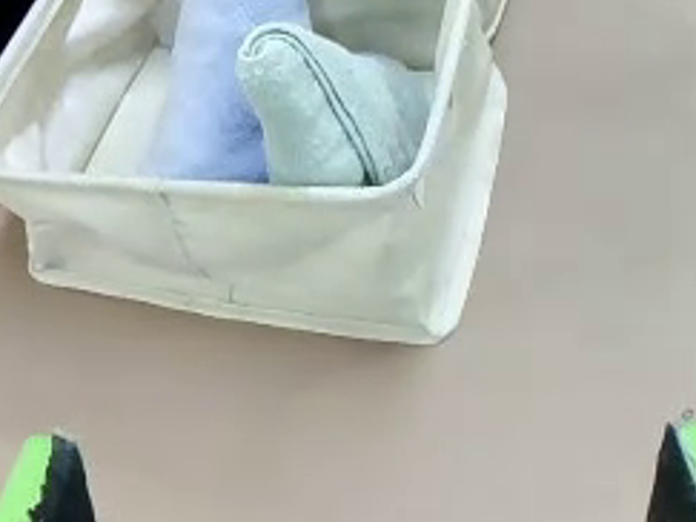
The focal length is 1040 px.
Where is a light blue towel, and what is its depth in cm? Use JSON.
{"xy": [345, 113], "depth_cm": 50.7}
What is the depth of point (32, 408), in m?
0.592
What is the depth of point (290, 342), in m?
0.598
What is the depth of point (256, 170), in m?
0.570
